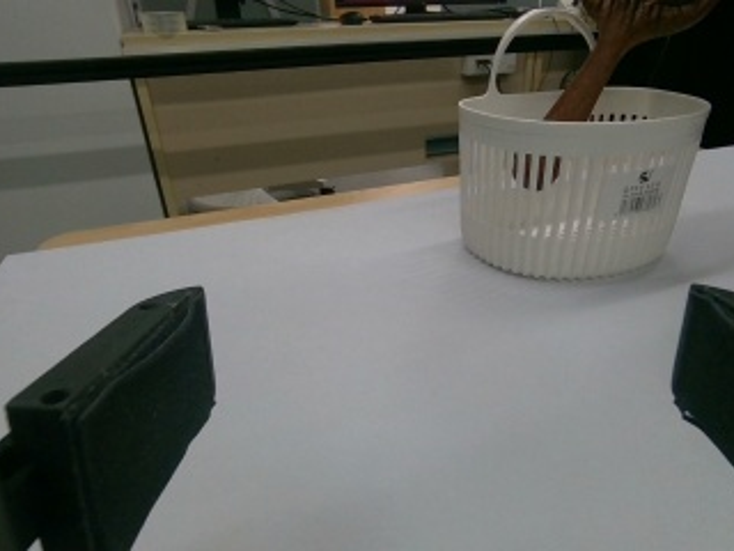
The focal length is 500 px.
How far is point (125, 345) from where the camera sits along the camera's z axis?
70 mm

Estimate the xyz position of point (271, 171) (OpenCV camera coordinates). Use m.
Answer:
(-0.278, -0.307, 1.477)

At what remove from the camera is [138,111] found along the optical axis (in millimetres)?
1273

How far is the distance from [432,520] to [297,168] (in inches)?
55.23

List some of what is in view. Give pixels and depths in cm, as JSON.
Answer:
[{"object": "basket", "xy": [576, 189], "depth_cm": 28.5}, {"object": "brush handle", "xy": [592, 79], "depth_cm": 32.8}]

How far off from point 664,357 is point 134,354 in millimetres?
253

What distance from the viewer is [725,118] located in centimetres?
105.6

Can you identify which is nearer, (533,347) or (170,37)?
(533,347)

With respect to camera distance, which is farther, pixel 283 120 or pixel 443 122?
pixel 443 122

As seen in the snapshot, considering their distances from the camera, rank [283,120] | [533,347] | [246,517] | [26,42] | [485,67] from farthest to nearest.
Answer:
1. [485,67]
2. [283,120]
3. [26,42]
4. [533,347]
5. [246,517]

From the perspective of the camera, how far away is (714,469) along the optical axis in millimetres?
183

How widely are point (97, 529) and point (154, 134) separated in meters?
1.42

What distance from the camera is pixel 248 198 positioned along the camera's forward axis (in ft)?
4.84

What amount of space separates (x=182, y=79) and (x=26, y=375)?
3.940 ft

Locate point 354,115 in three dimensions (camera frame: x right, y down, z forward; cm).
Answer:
(-3.6, -47.3, 147.9)

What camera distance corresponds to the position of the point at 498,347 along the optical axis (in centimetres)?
25.8

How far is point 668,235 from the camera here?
325 mm

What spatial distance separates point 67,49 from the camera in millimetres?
1154
